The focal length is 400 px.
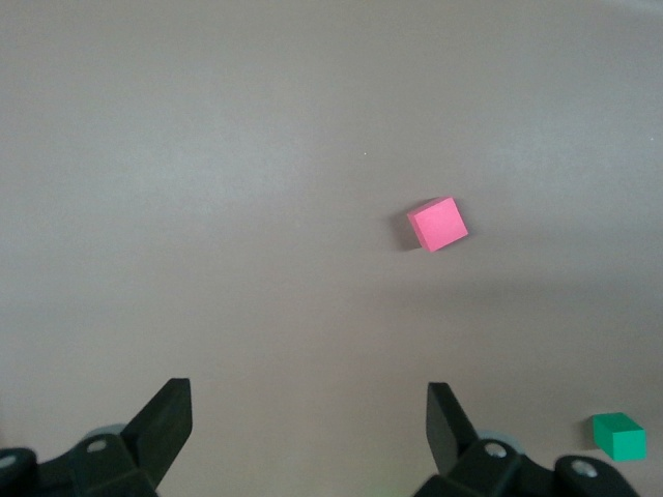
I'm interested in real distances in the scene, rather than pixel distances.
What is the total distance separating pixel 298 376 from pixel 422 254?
0.284 m

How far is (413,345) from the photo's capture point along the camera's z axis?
2.145 ft

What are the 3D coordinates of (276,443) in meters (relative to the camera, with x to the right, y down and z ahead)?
(-0.100, 0.326, 0.683)

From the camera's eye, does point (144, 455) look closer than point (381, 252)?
Yes

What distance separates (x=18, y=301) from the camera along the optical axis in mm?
655

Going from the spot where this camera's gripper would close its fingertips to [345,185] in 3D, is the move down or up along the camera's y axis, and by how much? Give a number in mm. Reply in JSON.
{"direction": "up", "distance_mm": 166}

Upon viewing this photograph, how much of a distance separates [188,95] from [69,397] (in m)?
0.540

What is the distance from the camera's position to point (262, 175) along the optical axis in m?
0.619

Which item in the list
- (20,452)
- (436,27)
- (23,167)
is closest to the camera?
(20,452)

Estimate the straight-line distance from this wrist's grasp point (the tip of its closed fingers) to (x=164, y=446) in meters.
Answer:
0.057

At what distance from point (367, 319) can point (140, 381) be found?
39.6cm

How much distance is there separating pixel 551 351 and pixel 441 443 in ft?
2.021

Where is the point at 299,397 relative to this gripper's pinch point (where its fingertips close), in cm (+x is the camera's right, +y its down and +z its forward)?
(-4.8, 17.9, 50.6)

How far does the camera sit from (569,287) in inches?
25.03

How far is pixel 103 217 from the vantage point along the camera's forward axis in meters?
0.633

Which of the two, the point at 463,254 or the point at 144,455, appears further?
the point at 463,254

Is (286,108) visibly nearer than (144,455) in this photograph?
No

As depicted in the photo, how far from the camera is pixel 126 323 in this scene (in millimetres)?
657

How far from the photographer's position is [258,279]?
2.108 ft

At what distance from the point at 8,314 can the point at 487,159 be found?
2.660 ft

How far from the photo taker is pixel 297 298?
64.6 cm

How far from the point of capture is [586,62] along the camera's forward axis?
1.927ft

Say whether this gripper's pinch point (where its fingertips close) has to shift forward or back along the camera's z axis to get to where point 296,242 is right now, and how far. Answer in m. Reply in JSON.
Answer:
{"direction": "forward", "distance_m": 0.469}

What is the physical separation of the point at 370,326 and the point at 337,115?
1.097 feet

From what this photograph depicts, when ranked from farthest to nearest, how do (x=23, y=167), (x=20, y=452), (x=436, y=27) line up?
(x=23, y=167) → (x=436, y=27) → (x=20, y=452)

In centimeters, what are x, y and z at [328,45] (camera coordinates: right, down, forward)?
(-0.9, -30.8, 59.1)

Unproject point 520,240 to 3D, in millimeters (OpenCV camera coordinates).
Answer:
(291, -19, 627)
